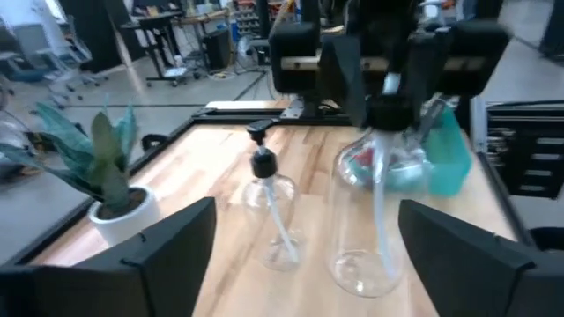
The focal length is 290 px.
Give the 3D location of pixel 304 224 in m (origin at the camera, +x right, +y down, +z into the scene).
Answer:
(0.033, 0.106, 0.474)

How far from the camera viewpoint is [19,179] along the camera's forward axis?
258.8cm

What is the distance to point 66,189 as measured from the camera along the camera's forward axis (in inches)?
93.00

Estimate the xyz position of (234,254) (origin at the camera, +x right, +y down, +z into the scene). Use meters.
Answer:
(-0.076, 0.142, 0.435)

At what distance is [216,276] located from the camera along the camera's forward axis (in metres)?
0.40

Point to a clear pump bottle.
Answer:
(374, 219)

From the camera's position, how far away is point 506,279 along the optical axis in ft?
0.20

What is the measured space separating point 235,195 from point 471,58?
0.44 m

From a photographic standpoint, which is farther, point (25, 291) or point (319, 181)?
point (319, 181)

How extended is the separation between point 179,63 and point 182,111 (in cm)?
186.7

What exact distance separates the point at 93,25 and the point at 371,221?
5.63 metres

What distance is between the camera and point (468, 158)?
0.49m

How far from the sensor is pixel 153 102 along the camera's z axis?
370.1 centimetres

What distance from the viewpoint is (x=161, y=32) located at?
453.5cm

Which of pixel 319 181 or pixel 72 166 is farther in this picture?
pixel 319 181

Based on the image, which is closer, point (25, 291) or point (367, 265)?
point (25, 291)

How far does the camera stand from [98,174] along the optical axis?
0.41m

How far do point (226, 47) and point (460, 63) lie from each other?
193.25 inches
